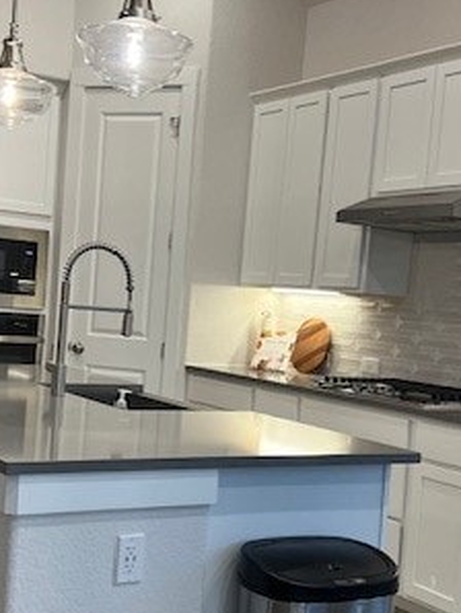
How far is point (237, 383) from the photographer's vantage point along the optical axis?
5.04 m

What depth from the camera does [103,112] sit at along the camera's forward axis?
223 inches

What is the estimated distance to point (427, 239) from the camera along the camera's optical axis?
4.93m

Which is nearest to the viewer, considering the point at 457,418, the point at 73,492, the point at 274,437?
the point at 73,492

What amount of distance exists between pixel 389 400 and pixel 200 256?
1.63 m

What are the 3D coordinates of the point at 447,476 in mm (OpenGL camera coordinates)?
(851, -668, -3854)

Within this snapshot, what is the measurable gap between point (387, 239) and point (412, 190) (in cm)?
41

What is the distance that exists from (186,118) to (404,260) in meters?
1.44

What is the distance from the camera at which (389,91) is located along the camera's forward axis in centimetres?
475

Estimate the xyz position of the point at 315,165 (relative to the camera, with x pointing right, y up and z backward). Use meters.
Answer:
(0.44, 0.73, -5.15)

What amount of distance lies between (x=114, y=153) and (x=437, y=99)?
1976 mm

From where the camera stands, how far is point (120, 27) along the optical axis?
259 cm

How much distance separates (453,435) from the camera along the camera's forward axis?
3.83 metres

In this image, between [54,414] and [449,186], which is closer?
[54,414]

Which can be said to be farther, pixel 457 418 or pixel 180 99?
pixel 180 99

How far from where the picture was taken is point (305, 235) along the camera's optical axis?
5.17 meters

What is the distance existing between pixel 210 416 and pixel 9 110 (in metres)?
1.36

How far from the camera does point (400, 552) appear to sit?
4.07 meters

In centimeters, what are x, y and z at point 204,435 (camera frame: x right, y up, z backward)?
(-7, -35, -267)

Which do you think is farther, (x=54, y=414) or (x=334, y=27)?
(x=334, y=27)

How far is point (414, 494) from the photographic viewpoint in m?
4.01

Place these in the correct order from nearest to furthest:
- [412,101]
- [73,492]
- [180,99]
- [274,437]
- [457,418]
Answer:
[73,492]
[274,437]
[457,418]
[412,101]
[180,99]

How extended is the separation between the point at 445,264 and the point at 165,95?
1.83 metres
